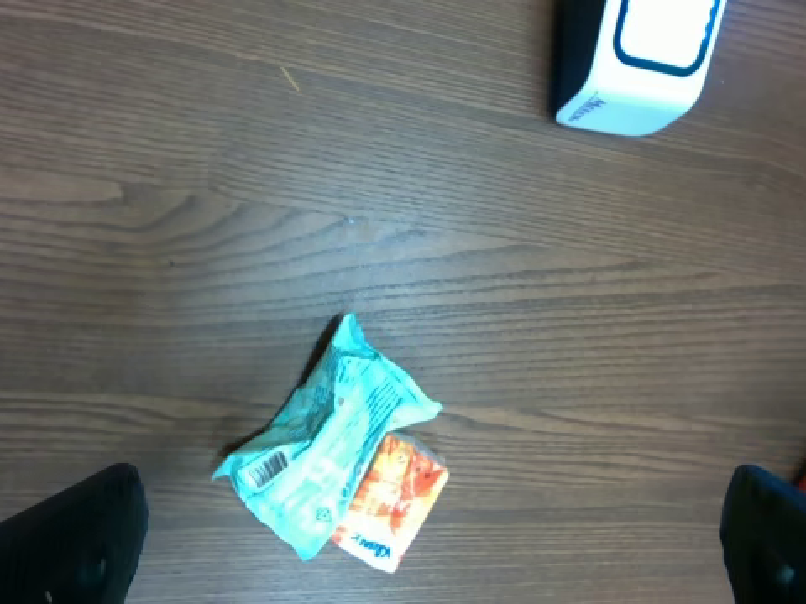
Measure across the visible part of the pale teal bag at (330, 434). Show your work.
True size ≈ 12.2 cm
Edges: (258, 519), (392, 363)
Size in the image = √((392 − 258)² + (519 − 363)²) = 206 px
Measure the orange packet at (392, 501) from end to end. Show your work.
True size ≈ 8.1 cm
Edges: (363, 559), (422, 445)
Size in the image = √((422 − 363)² + (559 − 445)²) = 128 px
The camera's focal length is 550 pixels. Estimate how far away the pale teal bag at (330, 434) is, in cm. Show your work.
Distance from the camera = focal length × true size ÷ size in the image = 550 × 12.2 ÷ 206 = 32.6 cm
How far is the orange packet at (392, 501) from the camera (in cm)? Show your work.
Distance from the camera = focal length × true size ÷ size in the image = 550 × 8.1 ÷ 128 = 34.8 cm
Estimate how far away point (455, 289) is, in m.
0.38
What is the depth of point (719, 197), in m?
0.45
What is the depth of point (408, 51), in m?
0.37
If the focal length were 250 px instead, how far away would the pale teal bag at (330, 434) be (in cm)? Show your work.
Distance from the camera = focal length × true size ÷ size in the image = 250 × 12.2 ÷ 206 = 14.8 cm
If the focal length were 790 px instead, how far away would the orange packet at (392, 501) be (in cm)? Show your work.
Distance from the camera = focal length × true size ÷ size in the image = 790 × 8.1 ÷ 128 = 50.0 cm
